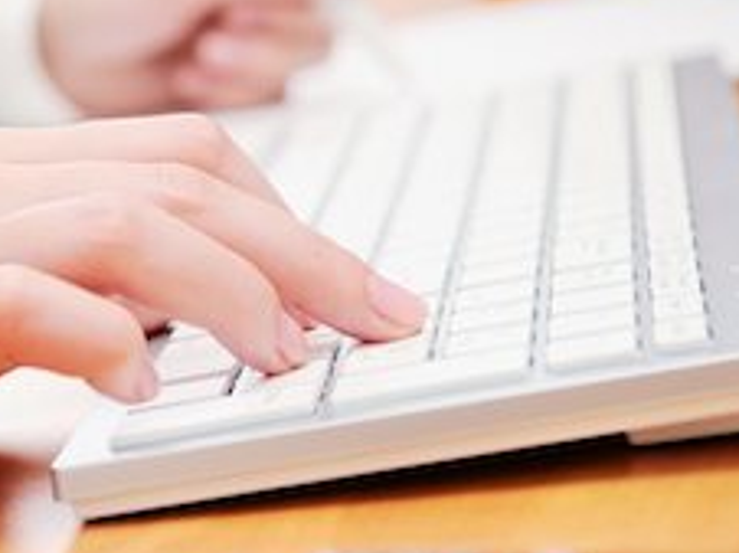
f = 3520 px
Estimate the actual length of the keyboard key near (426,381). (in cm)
3.8
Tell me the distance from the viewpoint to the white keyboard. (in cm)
72.5
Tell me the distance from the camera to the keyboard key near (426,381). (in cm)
66.8
